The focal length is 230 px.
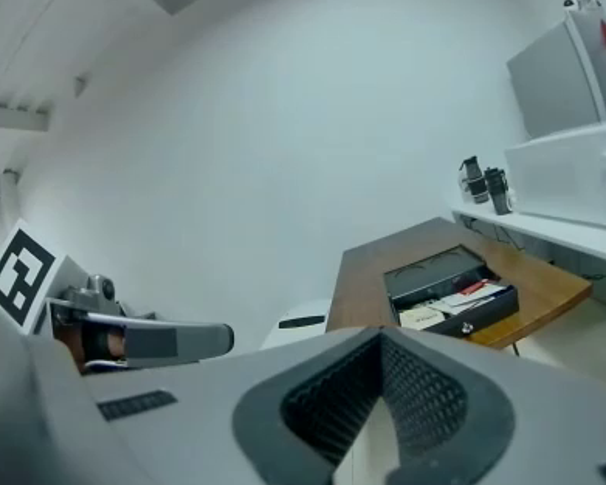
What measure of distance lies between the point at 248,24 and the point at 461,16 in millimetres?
1320

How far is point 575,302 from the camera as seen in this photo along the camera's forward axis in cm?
24.7

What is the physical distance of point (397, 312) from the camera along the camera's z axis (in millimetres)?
484

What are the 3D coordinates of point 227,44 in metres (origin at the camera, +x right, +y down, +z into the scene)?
(-0.556, -1.186, 1.219)

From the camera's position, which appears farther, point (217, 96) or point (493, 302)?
point (217, 96)

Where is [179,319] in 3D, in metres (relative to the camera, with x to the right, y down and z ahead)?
(-0.937, 0.572, 1.757)

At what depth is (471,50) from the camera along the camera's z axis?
0.86 m

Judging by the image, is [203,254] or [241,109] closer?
[241,109]

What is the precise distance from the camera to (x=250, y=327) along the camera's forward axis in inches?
63.28

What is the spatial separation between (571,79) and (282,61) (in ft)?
4.88

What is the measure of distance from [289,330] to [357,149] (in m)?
1.02

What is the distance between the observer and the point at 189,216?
59.88 inches

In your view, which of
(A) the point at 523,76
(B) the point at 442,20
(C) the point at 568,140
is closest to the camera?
(C) the point at 568,140

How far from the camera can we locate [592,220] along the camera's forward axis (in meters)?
0.30

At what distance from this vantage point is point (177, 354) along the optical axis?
0.16m

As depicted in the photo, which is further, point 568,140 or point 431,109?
point 431,109

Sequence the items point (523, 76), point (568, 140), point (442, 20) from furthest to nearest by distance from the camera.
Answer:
point (442, 20) → point (523, 76) → point (568, 140)

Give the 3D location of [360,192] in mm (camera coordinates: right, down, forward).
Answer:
(303, -270, 1232)

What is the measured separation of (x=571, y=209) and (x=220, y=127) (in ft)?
5.48

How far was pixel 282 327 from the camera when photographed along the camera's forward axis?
4.225 ft

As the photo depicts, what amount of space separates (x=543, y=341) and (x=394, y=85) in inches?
62.99

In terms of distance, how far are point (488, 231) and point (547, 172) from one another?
635 mm

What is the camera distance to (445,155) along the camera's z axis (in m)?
1.06
